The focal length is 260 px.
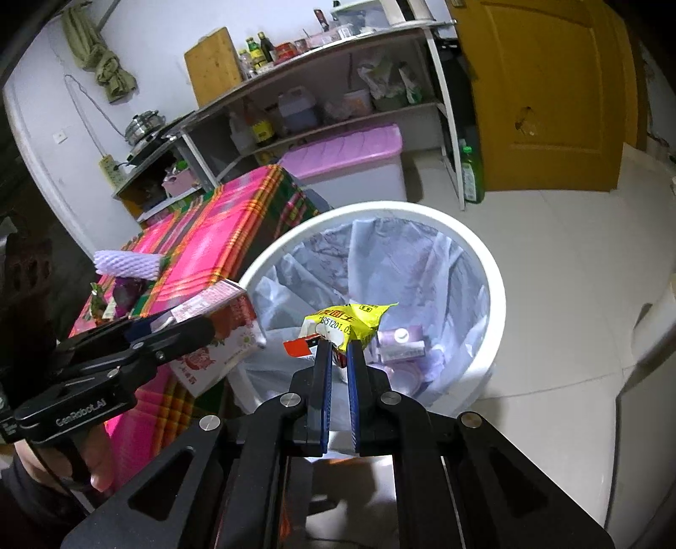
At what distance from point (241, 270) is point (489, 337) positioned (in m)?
0.253

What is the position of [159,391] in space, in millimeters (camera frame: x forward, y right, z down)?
(167, -149, 91)

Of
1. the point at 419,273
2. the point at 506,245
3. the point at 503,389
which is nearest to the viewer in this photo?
the point at 419,273

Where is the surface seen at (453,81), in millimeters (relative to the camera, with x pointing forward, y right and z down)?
(695, 450, -779)

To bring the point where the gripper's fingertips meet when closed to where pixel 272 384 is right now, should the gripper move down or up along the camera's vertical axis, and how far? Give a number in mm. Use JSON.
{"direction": "down", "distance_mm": 49}

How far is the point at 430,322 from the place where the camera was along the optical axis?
30.1 cm

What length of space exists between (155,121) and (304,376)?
182.5cm

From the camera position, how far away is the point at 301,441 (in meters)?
0.065

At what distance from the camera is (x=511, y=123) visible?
0.677 m

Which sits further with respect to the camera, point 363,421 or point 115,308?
point 115,308

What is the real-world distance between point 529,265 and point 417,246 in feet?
2.180

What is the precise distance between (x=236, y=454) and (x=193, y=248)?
0.319 meters

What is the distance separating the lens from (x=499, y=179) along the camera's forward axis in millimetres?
868

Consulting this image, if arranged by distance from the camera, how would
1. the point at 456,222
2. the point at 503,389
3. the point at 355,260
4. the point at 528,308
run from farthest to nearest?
the point at 528,308
the point at 503,389
the point at 355,260
the point at 456,222

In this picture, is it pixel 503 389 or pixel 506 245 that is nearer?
pixel 503 389

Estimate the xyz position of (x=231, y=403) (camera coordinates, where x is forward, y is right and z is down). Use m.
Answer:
(0.220, -0.103, 0.117)

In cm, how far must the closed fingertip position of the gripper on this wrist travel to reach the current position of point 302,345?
2.0

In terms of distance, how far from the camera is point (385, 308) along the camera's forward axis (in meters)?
0.144

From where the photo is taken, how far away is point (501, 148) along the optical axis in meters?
0.768

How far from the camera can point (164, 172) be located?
1122 mm

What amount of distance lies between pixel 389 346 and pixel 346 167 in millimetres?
719

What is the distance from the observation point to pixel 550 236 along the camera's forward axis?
2.263 ft

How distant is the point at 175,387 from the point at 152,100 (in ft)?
6.080

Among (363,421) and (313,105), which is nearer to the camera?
(363,421)

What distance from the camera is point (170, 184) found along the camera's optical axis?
3.287 feet

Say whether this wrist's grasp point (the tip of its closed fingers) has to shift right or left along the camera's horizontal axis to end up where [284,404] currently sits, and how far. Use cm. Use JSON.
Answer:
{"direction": "left", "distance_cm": 1.8}

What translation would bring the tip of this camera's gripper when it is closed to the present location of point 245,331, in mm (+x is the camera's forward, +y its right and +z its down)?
(40, -64, -4)
